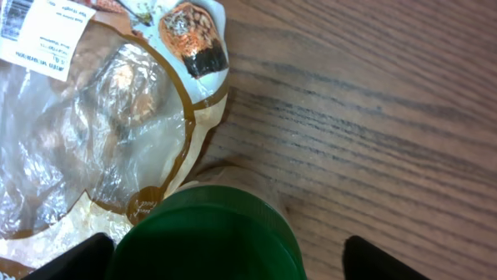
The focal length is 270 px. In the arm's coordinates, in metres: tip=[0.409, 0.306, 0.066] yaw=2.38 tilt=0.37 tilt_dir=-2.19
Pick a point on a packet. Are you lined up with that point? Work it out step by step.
Packet: at (100, 132)
Spot straight below the gripper: (233, 248)
Error right in the picture ≈ -0.072 m
Error up in the picture ≈ 0.039 m
Picture right, in the arm's axes = (cos(yaw), sin(yaw)) = (cos(2.38), sin(2.38)) = (-0.724, 0.690)
Picture up, in the arm's axes = (-sin(yaw), cos(yaw)) = (-0.690, -0.724)
Move = error right · picture right + error up · picture up = -0.072 · (-0.724, 0.690) + 0.039 · (-0.690, -0.724) = (0.025, -0.078) m
Goal = tip + move = (0.409, 0.306) + (0.025, -0.078) = (0.434, 0.228) m
Distance to move = √(0.025² + (-0.078)²) = 0.082 m
Lined up (within 0.02 m)? 0.082 ≥ 0.02, so no
